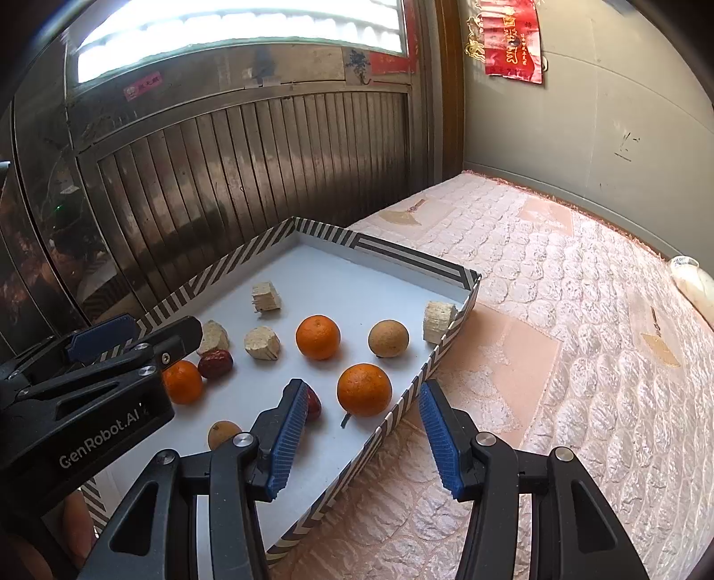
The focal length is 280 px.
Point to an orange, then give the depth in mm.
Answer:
(364, 388), 149 mm

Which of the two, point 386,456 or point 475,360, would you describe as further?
point 475,360

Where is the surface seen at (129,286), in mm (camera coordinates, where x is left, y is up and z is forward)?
(275, 37, 244)

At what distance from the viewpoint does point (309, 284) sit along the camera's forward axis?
0.27 meters

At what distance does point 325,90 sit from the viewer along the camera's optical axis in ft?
1.06

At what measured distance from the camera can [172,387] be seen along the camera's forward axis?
15.7cm

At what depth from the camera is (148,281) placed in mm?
268

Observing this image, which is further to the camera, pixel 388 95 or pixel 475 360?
pixel 388 95

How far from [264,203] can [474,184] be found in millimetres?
402

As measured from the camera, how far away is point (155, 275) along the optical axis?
10.86 inches

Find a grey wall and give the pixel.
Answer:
[603,134]

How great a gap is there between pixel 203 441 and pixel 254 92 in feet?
1.28

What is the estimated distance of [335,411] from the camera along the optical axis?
0.17 metres

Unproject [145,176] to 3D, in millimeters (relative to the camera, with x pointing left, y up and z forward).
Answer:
(243, 161, 212)

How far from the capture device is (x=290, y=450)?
81 mm

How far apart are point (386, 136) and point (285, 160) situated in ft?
0.86

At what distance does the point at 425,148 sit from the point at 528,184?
0.30m

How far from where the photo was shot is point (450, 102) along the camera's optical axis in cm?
53.4

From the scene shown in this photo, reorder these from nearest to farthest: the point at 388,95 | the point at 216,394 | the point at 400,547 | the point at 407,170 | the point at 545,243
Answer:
the point at 400,547 < the point at 216,394 < the point at 545,243 < the point at 388,95 < the point at 407,170

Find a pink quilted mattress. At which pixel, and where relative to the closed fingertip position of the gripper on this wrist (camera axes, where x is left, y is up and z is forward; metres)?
(558, 335), offset (-0.174, 0.021, 0.065)
